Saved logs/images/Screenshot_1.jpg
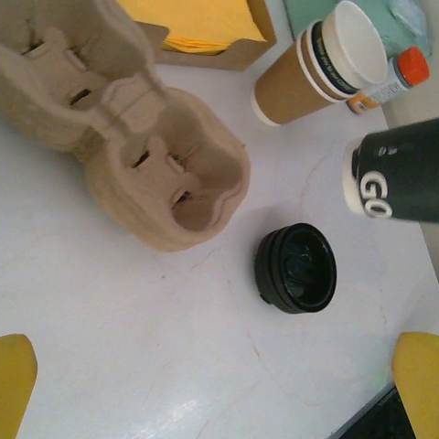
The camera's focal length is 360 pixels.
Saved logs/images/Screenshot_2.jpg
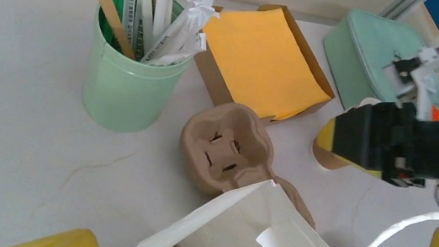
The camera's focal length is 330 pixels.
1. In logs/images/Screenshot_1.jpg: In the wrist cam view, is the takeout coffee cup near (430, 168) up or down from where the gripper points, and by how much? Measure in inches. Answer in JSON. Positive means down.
{"down_in": -0.2}
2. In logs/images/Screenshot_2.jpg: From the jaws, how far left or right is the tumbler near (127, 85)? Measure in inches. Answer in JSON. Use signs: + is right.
{"right_in": -5.4}
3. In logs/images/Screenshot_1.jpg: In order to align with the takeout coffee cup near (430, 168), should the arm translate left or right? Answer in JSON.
{"answer": "right"}
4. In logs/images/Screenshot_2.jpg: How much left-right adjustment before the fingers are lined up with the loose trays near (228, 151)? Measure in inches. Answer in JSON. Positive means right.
{"right_in": -1.7}
